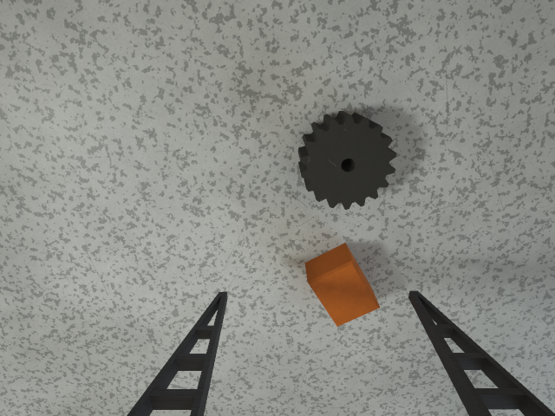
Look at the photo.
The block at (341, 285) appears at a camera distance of 16.4 cm.
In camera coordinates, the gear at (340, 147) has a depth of 13.8 cm.
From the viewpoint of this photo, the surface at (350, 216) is 17.2 cm away.
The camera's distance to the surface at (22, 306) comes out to 19.5 cm.
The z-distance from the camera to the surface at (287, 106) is 15.1 cm.
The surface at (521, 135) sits 15.5 cm from the camera.
